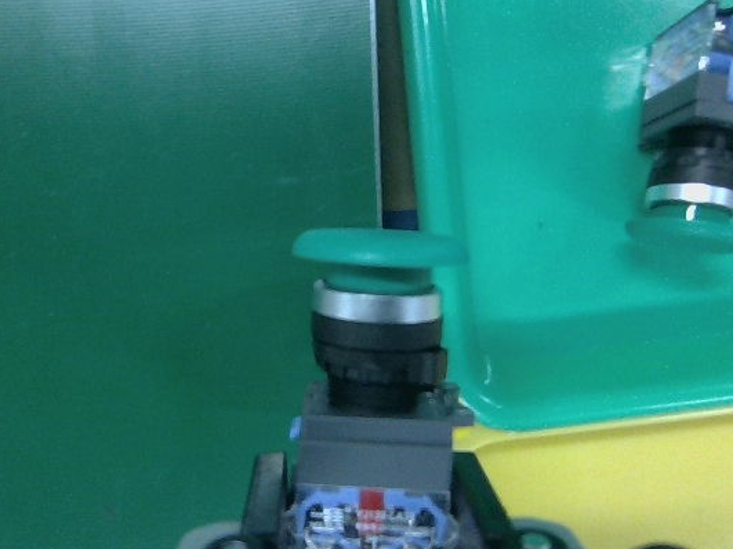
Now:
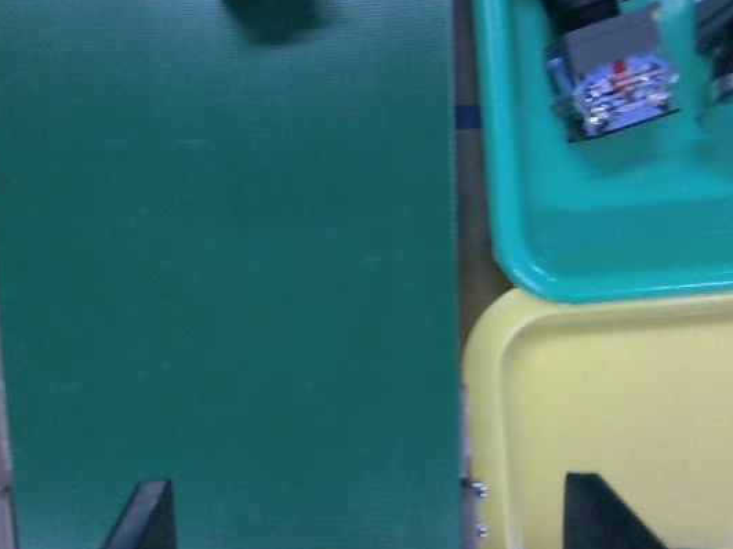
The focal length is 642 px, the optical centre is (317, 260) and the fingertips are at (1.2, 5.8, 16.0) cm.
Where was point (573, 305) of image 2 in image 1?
[519, 433]
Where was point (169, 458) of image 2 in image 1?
out of view
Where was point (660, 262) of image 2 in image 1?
[606, 382]
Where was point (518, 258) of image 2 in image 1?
[464, 387]
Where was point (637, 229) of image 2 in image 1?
[582, 340]
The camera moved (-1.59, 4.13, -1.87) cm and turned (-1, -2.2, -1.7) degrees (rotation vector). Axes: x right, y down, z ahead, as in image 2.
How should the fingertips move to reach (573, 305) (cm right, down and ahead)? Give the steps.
Same point in image 1: (519, 433)
Lens distortion: small
Without the rotation = (519, 433) rotated by (1, 2.2, 1.7) degrees = (540, 429)
Parallax in y = 429 - 305 = 124 px
Pixels from centre = 429 - 260 = 169 px
Depth = (focal length * move down - pixels from centre * move ahead) / parallax = (642 * 4.13 - 169 * (-1.87)) / 124 = (2651.46 - (-316.03)) / 124 = 2967.49 / 124 = 23.9 cm
Right of the camera = (x - centre x) * depth / focal length = (573 - 317) * 23.9 / 642 = 9.5 cm
Down from the camera = (y - centre y) * depth / focal length = (305 - 260) * 23.9 / 642 = 1.7 cm
From the fingertips = (right, down, depth) - fingertips = (9.5, 1.7, 23.9) - (1.2, 5.8, 16.0) = (8.3, -4.1, 7.9) cm
Between the fingers? no
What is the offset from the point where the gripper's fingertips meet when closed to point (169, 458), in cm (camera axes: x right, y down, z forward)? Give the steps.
Same point in image 1: out of view, so can't triangulate
Depth ~ 21.5 cm
Right of the camera = (x - centre x) * depth / focal length = (169 - 317) * 21.5 / 642 = -5.0 cm
Down from the camera = (y - centre y) * depth / focal length = (458 - 260) * 21.5 / 642 = 6.6 cm
From the fingertips = (right, down, depth) - fingertips = (-5.0, 6.6, 21.5) - (1.2, 5.8, 16.0) = (-6.2, 0.8, 5.5) cm
Between the fingers? no
